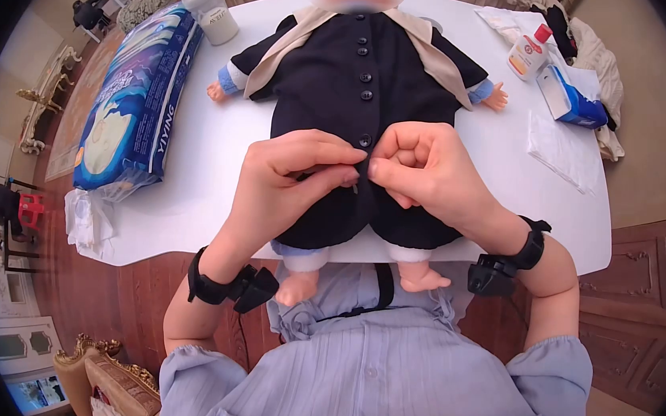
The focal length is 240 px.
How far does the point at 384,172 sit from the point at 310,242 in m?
0.11

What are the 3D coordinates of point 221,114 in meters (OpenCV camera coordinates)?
(-0.175, -0.148, 0.336)

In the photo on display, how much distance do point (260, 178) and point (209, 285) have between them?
0.12 meters

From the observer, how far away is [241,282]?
234 millimetres

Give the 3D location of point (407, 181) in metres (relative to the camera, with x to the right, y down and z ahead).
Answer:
(0.051, -0.018, 0.162)

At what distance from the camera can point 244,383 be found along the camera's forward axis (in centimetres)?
19.5

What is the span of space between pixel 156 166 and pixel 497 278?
454mm

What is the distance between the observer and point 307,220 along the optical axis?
23.1 centimetres

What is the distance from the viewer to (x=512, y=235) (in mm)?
167

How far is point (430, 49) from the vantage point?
245mm

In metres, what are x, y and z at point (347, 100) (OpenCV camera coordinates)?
(0.012, -0.094, 0.198)

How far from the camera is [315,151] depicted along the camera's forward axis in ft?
0.56

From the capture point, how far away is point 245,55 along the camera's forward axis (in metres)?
0.29

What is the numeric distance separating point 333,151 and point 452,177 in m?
0.09

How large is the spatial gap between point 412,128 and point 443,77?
6.29 inches

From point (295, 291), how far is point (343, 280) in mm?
165

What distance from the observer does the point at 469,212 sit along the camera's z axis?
0.16 meters

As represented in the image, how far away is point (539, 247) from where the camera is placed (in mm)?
170
